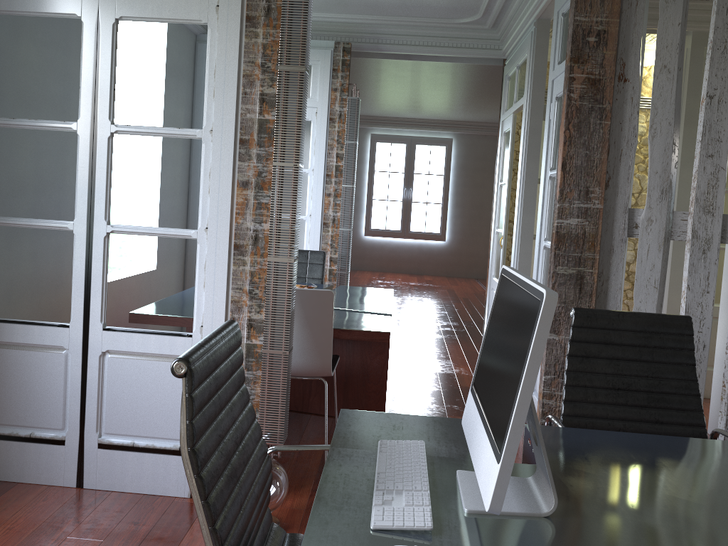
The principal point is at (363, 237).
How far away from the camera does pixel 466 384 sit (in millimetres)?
4852

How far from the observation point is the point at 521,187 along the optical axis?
4.75 m

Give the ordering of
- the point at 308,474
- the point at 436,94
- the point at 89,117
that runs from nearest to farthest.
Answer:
the point at 89,117
the point at 308,474
the point at 436,94

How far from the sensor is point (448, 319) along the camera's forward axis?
760 cm

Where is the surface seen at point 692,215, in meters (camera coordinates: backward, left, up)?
(-2.52, -1.31, 0.09)

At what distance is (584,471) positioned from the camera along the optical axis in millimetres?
1527

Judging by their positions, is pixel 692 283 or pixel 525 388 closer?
pixel 525 388

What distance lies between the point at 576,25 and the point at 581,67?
166mm

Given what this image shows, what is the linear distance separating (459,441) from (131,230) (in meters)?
1.74

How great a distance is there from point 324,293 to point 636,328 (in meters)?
1.41

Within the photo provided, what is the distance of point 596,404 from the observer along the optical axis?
2.18m

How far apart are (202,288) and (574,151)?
164cm

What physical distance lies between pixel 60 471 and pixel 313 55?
4.07 meters

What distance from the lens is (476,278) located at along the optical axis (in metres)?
12.3

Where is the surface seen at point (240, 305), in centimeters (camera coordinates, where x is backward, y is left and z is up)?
(-269, 53, -29)

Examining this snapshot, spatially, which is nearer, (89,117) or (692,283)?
(692,283)

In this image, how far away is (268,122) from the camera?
2.64 metres

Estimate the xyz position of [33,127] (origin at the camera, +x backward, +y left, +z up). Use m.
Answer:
(-2.74, 1.44, 0.48)

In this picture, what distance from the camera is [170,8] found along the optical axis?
8.73 feet

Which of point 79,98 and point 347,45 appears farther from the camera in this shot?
point 347,45

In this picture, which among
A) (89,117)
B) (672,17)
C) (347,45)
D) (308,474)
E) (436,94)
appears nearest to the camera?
(672,17)

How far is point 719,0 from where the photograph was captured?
2466 mm

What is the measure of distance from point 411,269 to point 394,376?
7452 mm
